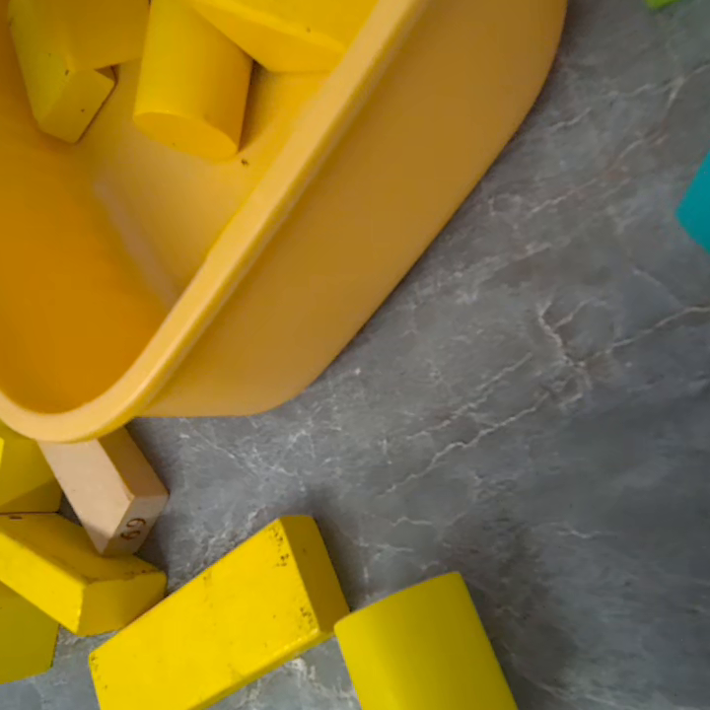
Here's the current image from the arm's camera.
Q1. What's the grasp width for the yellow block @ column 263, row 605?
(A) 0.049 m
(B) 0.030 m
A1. (B) 0.030 m

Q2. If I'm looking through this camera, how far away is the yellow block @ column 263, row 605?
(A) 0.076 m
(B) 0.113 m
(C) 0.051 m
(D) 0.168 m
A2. (D) 0.168 m

